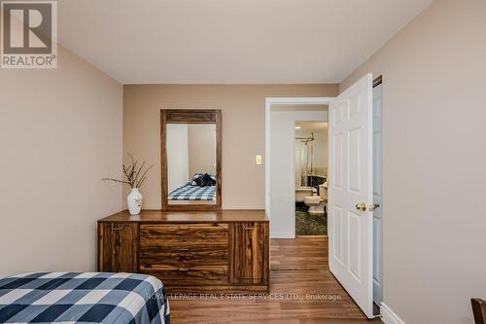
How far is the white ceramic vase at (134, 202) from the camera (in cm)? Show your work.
Endpoints: (134, 187), (134, 215)
Real size ≈ 31.8 cm
Apparent size = 215 − 187 = 28 px
Focal length ≈ 250 px
Depth = focal length × real size / apparent size = 250 × 31.8 / 28 = 283.9 cm
